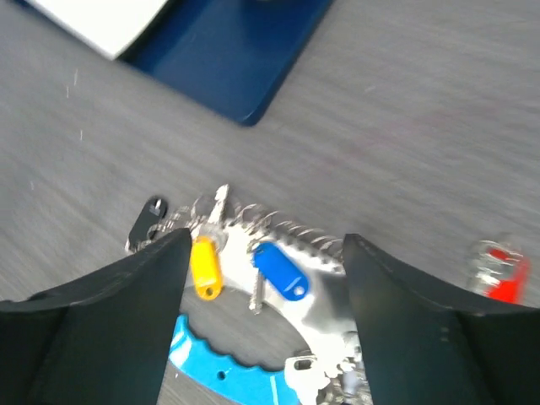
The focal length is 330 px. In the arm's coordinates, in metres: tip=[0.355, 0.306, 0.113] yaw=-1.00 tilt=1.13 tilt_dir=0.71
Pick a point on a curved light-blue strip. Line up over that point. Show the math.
Curved light-blue strip: at (251, 386)
Going straight down, the gripper lands at: (303, 257)
Offset right in the image ~ -0.038 m
Offset up in the image ~ -0.089 m
Image right, in the arm's axes = (cos(yaw), sin(yaw)) = (cos(-1.00), sin(-1.00)) = (0.540, -0.841)
Image up, in the arm's axes = (-sin(yaw), cos(yaw)) = (0.841, 0.540)
Move = offset right * image right + offset up * image up = -0.038 * (0.540, -0.841) + (-0.089) * (0.841, 0.540) = (-0.095, -0.016) m
Target = tip + move = (0.355, 0.306) + (-0.095, -0.016) = (0.260, 0.290) m
Distance to move = sqrt((-0.095)**2 + (-0.016)**2) = 0.096 m
Lined up before the move (within 0.02 m)? 0.096 >= 0.02, so no
